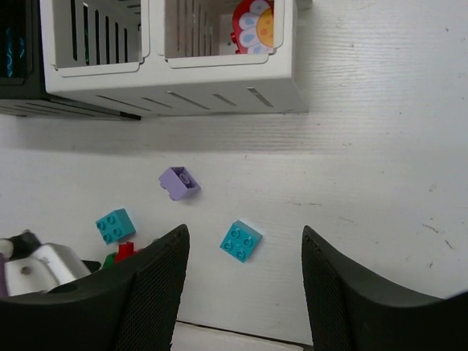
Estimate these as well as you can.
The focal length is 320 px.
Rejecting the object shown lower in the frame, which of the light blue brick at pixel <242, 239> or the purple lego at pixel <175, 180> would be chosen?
the purple lego

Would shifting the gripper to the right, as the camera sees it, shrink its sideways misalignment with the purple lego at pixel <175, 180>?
no

